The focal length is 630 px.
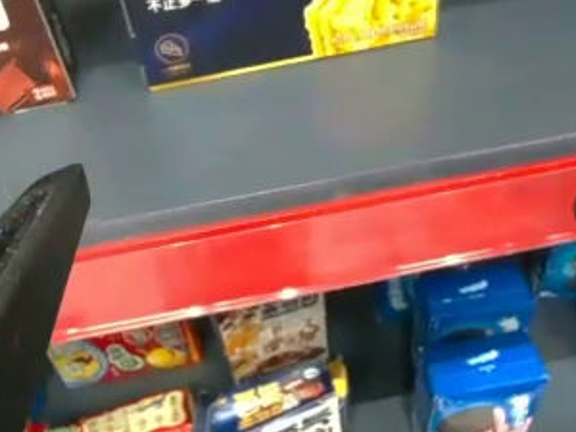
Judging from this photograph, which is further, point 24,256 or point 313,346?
point 313,346

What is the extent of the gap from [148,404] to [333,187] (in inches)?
14.30

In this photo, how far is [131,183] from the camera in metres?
0.280

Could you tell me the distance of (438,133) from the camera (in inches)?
11.43

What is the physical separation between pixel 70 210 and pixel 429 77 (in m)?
0.243

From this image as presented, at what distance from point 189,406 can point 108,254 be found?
32.8 cm

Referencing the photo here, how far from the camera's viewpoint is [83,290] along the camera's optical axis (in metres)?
0.263

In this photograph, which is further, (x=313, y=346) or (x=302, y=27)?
(x=313, y=346)

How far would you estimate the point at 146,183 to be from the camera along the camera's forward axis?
0.917 ft

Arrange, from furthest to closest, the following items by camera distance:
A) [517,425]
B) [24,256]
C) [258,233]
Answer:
[517,425] → [258,233] → [24,256]

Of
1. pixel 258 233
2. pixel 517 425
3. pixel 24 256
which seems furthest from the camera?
pixel 517 425

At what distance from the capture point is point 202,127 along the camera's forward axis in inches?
12.01

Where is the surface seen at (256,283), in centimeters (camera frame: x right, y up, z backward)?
(-1.4, -2.9, -27.5)

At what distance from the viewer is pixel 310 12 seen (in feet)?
1.041

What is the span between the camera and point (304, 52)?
333mm

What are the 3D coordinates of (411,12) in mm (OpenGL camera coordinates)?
(65, 107, -331)

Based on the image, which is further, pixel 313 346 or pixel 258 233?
pixel 313 346

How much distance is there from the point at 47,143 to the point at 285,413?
10.62 inches

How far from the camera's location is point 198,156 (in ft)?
0.952

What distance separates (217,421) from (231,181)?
10.33 inches

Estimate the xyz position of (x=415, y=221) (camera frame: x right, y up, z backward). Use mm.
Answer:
(56, -2, -276)

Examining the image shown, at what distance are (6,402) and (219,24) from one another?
0.253 m

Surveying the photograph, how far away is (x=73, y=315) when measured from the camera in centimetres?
26.6
